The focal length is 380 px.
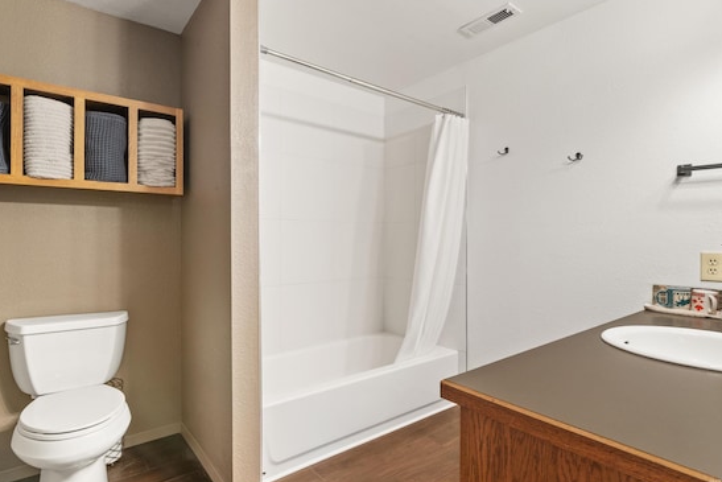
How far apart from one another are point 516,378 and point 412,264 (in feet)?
6.66

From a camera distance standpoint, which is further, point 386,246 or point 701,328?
point 386,246

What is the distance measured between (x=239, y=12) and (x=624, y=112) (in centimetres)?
186

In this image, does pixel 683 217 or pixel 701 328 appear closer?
pixel 701 328

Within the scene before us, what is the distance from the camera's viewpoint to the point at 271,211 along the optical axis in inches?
100.0

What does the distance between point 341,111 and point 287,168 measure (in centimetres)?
67

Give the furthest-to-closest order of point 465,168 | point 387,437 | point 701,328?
point 465,168 → point 387,437 → point 701,328

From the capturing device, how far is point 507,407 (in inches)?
30.7

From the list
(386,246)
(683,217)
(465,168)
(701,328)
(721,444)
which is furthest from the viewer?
(386,246)

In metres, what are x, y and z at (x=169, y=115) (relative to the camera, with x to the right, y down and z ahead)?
(-1.02, -0.67, 1.97)

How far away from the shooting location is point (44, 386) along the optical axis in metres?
1.63

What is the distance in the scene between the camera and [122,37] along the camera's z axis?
1968 millimetres

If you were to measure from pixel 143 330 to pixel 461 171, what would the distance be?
2148 millimetres

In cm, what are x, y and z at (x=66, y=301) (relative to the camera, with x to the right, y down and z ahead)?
(-146, 30, 184)

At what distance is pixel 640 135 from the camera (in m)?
1.81

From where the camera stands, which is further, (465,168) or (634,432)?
(465,168)

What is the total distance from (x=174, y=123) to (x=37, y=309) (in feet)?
3.68

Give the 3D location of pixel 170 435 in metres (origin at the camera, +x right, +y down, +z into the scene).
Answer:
(-1.07, 1.09, 2.13)

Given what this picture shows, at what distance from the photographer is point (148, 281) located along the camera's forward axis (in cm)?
207

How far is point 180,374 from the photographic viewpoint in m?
2.17

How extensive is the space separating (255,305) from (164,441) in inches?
44.5

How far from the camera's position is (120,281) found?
199cm

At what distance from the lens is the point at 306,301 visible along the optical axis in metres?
2.74
